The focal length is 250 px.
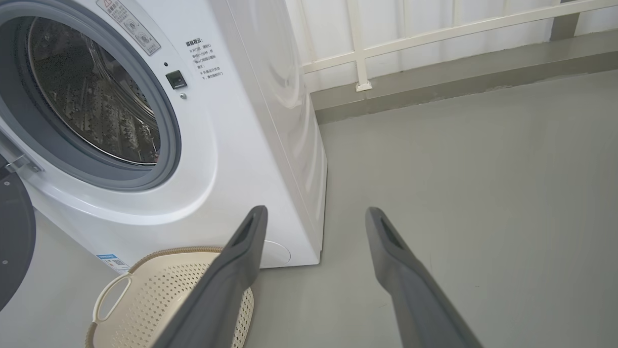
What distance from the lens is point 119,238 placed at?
1.832 feet

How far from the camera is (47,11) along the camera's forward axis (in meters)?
0.289

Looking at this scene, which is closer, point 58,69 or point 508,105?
point 58,69

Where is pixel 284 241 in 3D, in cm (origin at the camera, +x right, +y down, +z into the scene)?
(-5.0, 13.7, 50.6)

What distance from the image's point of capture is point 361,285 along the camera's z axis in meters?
0.505

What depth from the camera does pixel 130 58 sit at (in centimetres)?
31.8

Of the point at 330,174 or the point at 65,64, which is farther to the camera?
the point at 330,174

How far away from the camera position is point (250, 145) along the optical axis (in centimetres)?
36.8

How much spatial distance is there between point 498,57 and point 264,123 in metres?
1.131

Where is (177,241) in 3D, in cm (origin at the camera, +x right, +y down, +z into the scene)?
(-28.6, 14.7, 54.2)

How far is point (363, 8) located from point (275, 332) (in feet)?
3.590

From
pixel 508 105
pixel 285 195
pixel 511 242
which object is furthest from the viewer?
pixel 508 105

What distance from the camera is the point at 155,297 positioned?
564 millimetres

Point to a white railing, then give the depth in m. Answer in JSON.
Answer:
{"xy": [440, 34], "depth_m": 0.967}

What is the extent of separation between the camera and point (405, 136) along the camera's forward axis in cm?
87.5

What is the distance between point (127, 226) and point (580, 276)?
2.814ft

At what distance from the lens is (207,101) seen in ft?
1.089

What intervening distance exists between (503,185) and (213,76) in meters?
0.669
